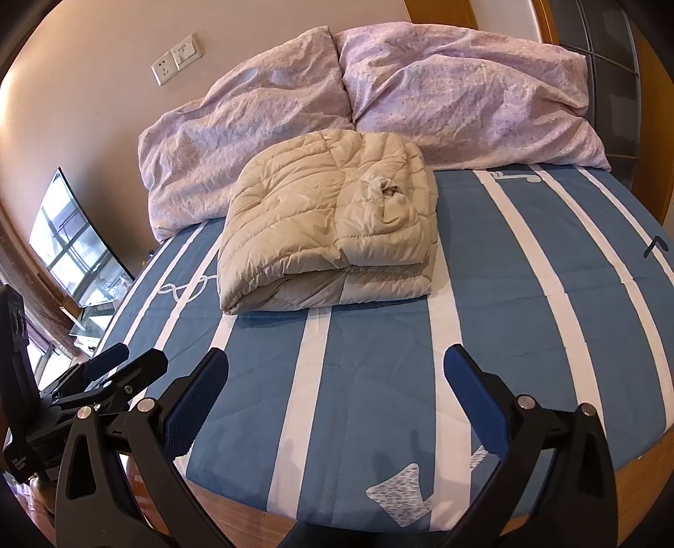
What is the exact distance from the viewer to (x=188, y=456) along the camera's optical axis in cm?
18.8

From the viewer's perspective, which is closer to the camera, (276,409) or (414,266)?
(276,409)

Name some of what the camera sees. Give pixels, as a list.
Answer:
- window [76, 249]

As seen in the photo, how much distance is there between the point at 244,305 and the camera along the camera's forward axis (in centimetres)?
28.4

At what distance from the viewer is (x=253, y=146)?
487 millimetres

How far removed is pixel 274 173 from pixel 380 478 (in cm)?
38.8

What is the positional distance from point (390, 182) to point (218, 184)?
17.91 inches

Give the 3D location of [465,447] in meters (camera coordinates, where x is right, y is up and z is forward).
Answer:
(0.096, -0.129, 0.143)

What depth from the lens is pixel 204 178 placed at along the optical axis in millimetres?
536

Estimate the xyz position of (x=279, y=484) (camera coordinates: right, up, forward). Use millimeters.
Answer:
(-47, -174, 159)

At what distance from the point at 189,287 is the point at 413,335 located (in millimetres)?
382

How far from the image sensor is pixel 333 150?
0.35m

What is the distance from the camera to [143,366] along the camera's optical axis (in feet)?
0.39

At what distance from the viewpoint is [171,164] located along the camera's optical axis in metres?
0.53

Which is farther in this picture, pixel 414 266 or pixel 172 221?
pixel 172 221

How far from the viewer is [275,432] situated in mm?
197

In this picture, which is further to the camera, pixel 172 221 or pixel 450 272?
pixel 172 221

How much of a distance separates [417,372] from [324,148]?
323 millimetres
